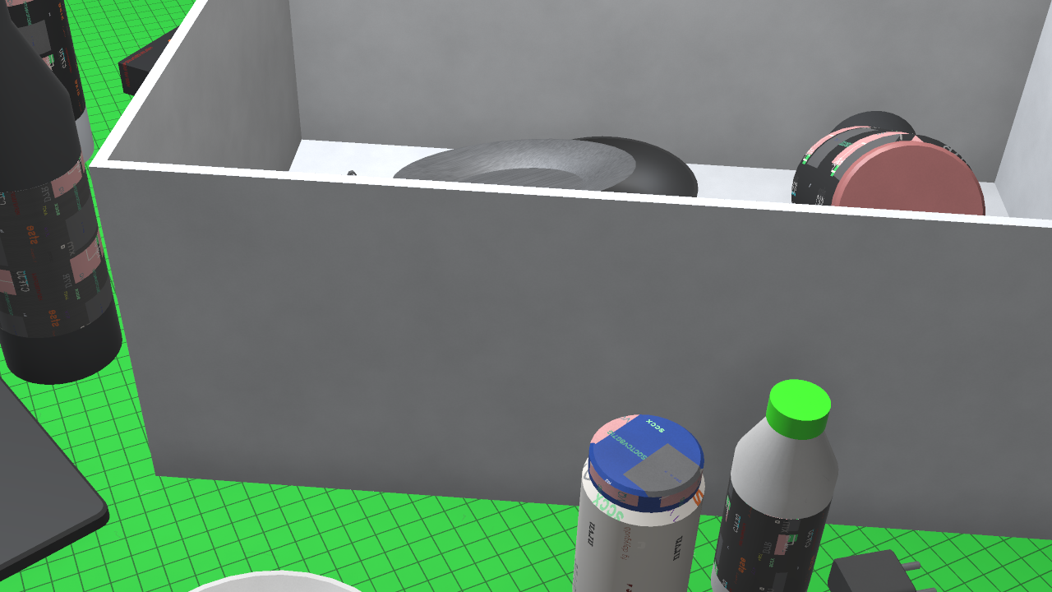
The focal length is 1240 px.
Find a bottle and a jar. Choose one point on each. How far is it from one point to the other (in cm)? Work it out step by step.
Bottle: pixel (777, 496), depth ≈ 62.0 cm
Jar: pixel (639, 507), depth ≈ 60.1 cm
Offset in the image plane ≈ 7.1 cm
Depth offset = 62.0 − 60.1 = 1.9 cm
Distance = √(offset in the image plane² + depth offset²) = √(7.1² + 1.9²) = 7.3 cm
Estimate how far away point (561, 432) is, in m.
0.708
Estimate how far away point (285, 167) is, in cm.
100.8
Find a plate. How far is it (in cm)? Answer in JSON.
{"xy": [528, 164], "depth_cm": 92.3}
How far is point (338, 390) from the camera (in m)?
0.699
